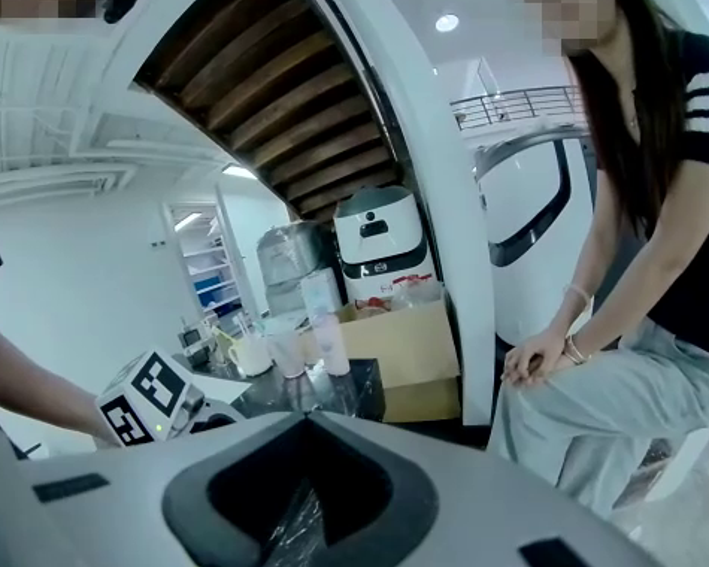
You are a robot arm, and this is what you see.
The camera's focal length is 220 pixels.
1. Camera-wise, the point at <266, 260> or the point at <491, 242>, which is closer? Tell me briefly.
Should be the point at <491, 242>.
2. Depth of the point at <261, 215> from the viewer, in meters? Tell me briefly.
3.98m, roughly.
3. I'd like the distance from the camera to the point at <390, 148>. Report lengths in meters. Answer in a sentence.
It's roughly 1.95m from the lens.
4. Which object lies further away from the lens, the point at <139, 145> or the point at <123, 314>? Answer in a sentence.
My answer is the point at <123, 314>.
